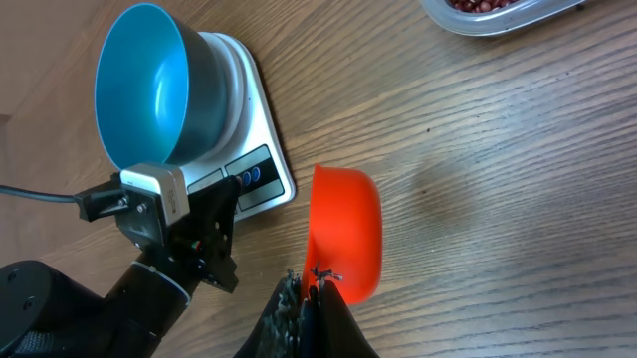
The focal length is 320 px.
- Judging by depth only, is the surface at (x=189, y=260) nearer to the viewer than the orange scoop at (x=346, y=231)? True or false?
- false
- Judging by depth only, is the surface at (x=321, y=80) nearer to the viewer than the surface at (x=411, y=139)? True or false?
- false
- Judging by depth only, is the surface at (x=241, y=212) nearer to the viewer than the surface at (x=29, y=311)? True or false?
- false
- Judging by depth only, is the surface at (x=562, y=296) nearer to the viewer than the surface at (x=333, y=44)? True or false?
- true
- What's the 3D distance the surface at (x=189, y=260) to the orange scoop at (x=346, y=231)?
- Estimated: 18 cm.
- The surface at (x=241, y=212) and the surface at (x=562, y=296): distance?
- ~29 cm
